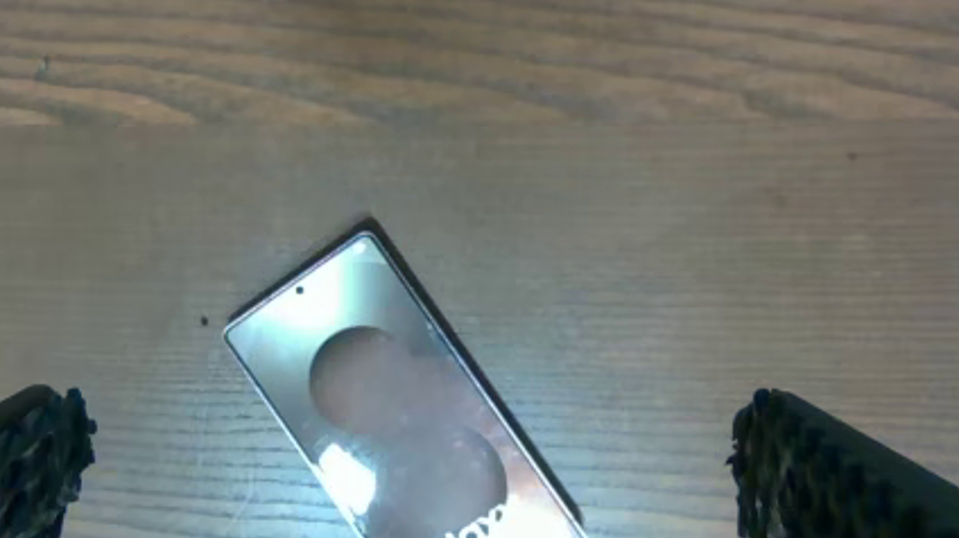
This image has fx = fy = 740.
If the end effector wanted to touch the phone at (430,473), how should it shift along each of its own axes, in cm? Round it.

Right 1 centimeter / down 17 centimeters / forward 15 centimeters.

